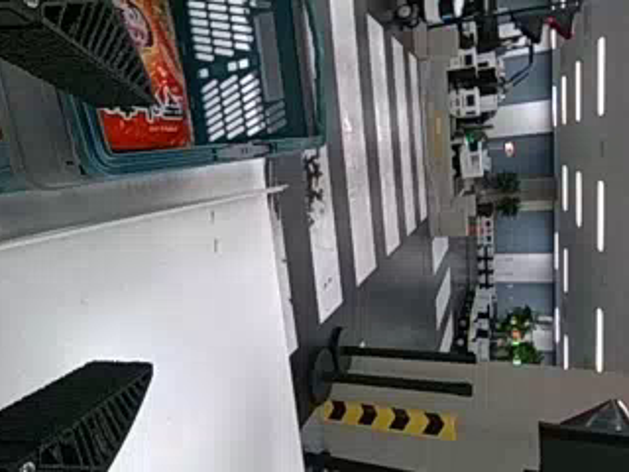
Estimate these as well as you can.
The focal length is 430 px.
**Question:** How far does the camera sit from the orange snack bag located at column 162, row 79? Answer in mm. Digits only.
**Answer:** 385

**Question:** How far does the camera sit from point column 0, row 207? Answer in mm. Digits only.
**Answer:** 307

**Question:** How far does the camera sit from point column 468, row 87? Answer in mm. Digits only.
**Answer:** 8402

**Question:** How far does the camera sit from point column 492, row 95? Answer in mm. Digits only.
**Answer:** 8865

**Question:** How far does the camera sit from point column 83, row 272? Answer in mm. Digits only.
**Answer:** 364

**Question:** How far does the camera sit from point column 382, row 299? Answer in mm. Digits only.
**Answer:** 3969

